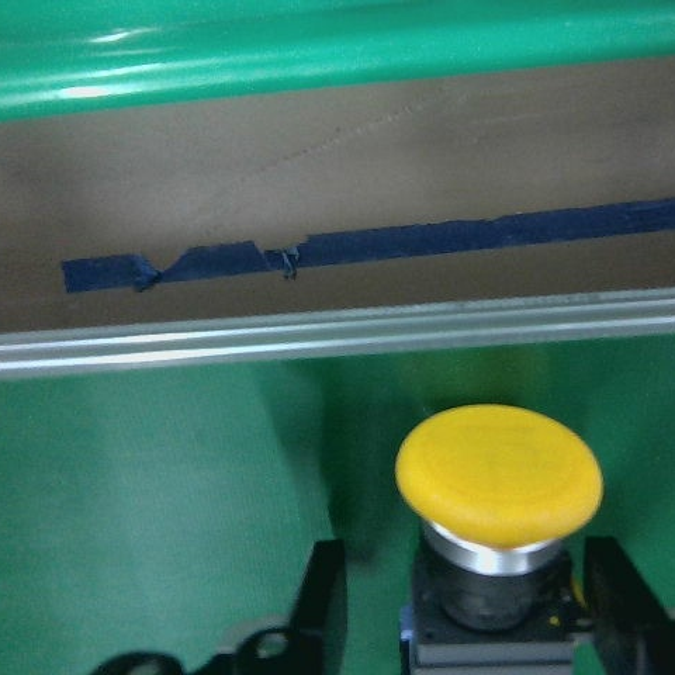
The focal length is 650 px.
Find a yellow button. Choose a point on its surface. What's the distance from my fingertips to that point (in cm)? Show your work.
Where the fingertips would meet: pixel (463, 573), depth: about 16.0 cm
Yellow button: pixel (498, 474), depth: about 12.7 cm
Ahead = object depth - fingertip depth = 12.7 - 16.0 = -3.3 cm
Right of the fingertips: about 0.4 cm
Down from the fingertips: about -3.1 cm
Distance = sqrt(ahead^2 + right^2 + down^2) = sqrt((-3.3)^2 + 0.4^2 + (-3.1)^2) = 4.5 cm
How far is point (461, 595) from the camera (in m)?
0.130
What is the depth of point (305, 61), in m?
0.160
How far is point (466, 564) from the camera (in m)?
0.129
